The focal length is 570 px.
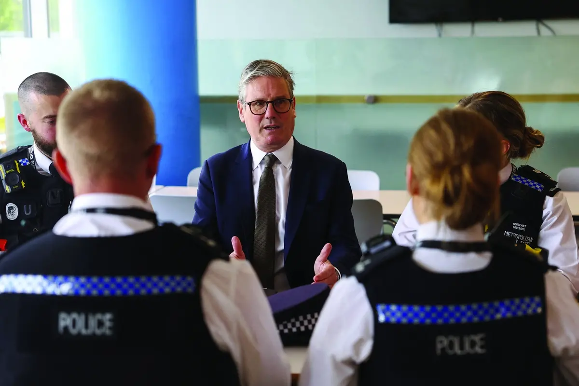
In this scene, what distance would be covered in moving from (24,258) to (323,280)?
0.98 meters

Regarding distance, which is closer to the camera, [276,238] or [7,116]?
[276,238]

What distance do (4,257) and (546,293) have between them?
3.43 feet

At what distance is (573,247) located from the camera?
1.80 metres

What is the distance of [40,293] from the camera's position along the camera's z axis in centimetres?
100

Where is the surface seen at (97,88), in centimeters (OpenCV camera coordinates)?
(-36, -20, 107)

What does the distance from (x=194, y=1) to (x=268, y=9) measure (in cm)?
164

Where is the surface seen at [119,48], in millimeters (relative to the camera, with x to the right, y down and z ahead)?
(-1326, -1127, 4434)

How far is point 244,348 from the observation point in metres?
1.12

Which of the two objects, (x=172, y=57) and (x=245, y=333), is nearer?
(x=245, y=333)

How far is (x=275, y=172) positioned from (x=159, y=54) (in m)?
2.69

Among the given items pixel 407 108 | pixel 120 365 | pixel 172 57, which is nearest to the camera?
pixel 120 365

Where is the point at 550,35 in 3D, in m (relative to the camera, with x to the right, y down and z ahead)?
(2.47, -1.49, 5.39)

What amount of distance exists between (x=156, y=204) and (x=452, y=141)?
1.94 meters

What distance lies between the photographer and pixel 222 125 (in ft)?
17.9

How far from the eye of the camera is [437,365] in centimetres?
105

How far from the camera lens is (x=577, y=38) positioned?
5.18 metres

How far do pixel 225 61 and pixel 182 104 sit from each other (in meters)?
0.89

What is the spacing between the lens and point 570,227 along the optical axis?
1.82m

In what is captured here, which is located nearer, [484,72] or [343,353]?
[343,353]

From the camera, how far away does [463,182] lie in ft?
3.36

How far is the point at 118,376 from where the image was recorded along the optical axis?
3.25ft

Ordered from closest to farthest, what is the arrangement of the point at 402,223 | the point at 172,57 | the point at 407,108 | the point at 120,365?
the point at 120,365, the point at 402,223, the point at 172,57, the point at 407,108
